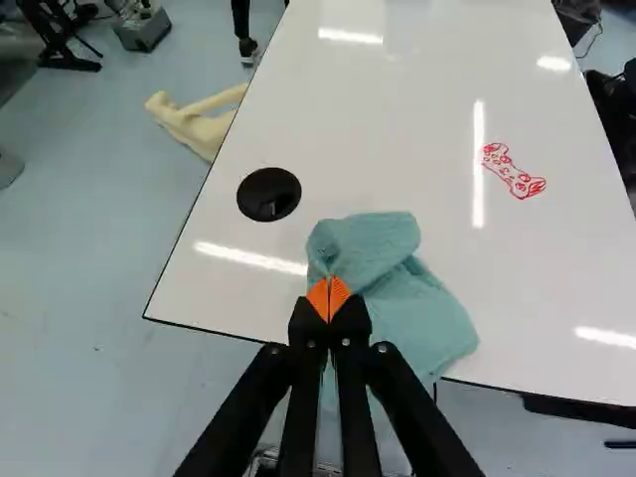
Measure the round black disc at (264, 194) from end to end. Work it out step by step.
Physical size ~ 8.9 cm
Endpoints: (237, 194), (301, 194)
Size in pixels = 301 - 237 = 64 px
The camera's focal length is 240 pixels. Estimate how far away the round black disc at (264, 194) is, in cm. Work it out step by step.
Depth = focal length * physical size / size in pixels = 240 * 8.9 / 64 = 33.4 cm
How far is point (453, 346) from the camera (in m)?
0.223
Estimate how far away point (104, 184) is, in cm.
124.1
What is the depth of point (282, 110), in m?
0.387
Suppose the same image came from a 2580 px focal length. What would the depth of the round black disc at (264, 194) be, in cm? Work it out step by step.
Depth = focal length * physical size / size in pixels = 2580 * 8.9 / 64 = 358.8 cm
